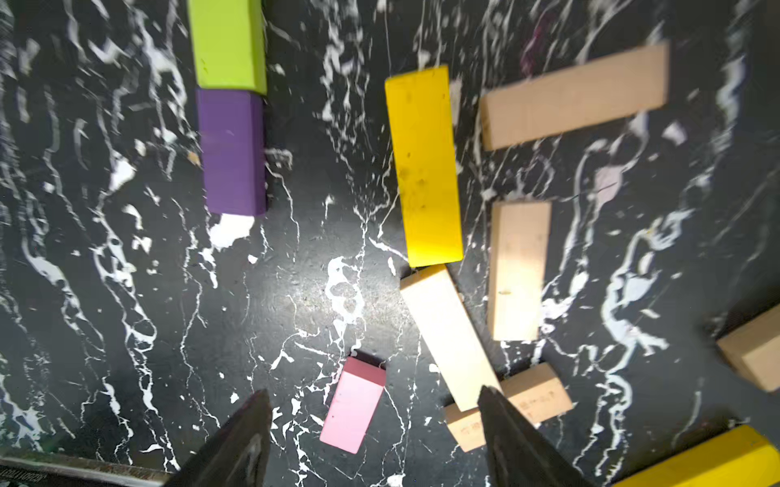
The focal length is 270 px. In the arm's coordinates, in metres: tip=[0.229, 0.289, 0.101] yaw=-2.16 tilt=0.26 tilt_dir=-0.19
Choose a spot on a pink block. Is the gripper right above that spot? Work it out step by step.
Pink block: pixel (361, 382)
Where the gripper would land: (393, 299)
Offset right in the picture ≈ -0.020 m
Offset up in the picture ≈ -0.049 m
Picture right, in the arm's axes = (cos(yaw), sin(yaw)) = (cos(-2.16), sin(-2.16)) = (-0.556, -0.831)
Picture up, in the arm's axes = (-sin(yaw), cos(yaw)) = (0.831, -0.556)
Move = offset right * picture right + offset up * picture up = -0.020 * (-0.556, -0.831) + (-0.049) * (0.831, -0.556) = (-0.030, 0.044) m
Target = tip + move = (0.229, 0.289) + (-0.030, 0.044) = (0.199, 0.333) m
Length of the move = sqrt((-0.030)^2 + 0.044^2) = 0.053 m
Lined up (within 0.02 m)? 0.053 >= 0.02, so no
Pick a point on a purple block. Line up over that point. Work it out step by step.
Purple block: pixel (228, 108)
Where the gripper would land: (393, 299)
Offset right in the picture ≈ -0.086 m
Offset up in the picture ≈ 0.104 m
Picture right, in the arm's axes = (cos(yaw), sin(yaw)) = (cos(-2.16), sin(-2.16)) = (-0.556, -0.831)
Picture up, in the arm's axes = (-sin(yaw), cos(yaw)) = (0.831, -0.556)
Move = offset right * picture right + offset up * picture up = -0.086 * (-0.556, -0.831) + 0.104 * (0.831, -0.556) = (0.134, 0.014) m
Target = tip + move = (0.229, 0.289) + (0.134, 0.014) = (0.363, 0.303) m
Length of the move = sqrt(0.134^2 + 0.014^2) = 0.135 m
Already lined up (within 0.02 m)? 0.135 >= 0.02, so no
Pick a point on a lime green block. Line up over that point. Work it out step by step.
Lime green block: pixel (226, 22)
Where the gripper would land: (393, 299)
Offset right in the picture ≈ -0.081 m
Offset up in the picture ≈ 0.139 m
Picture right, in the arm's axes = (cos(yaw), sin(yaw)) = (cos(-2.16), sin(-2.16)) = (-0.556, -0.831)
Picture up, in the arm's axes = (-sin(yaw), cos(yaw)) = (0.831, -0.556)
Move = offset right * picture right + offset up * picture up = -0.081 * (-0.556, -0.831) + 0.139 * (0.831, -0.556) = (0.161, -0.010) m
Target = tip + move = (0.229, 0.289) + (0.161, -0.010) = (0.390, 0.279) m
Length of the move = sqrt(0.161^2 + (-0.010)^2) = 0.161 m
Already lined up (within 0.02 m)? 0.161 >= 0.02, so no
